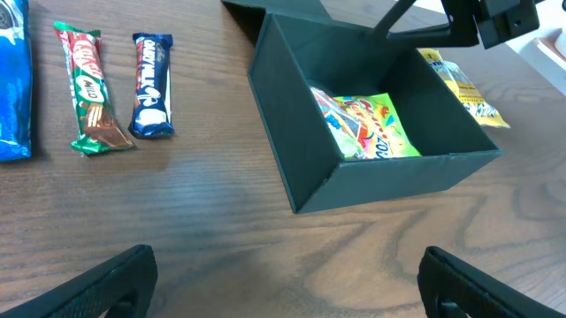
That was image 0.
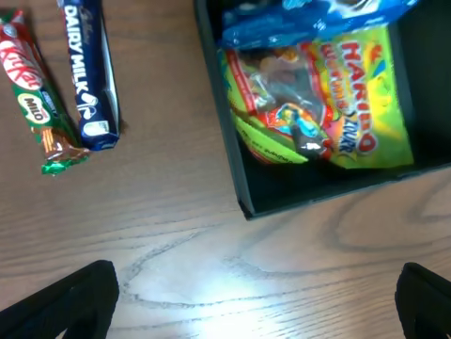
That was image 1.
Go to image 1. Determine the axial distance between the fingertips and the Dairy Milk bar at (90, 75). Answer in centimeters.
18.9 cm.
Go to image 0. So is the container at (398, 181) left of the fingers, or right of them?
Right.
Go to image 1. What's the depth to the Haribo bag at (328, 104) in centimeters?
27.2 cm.
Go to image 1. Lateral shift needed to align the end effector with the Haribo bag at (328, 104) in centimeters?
6.7 cm to the right.
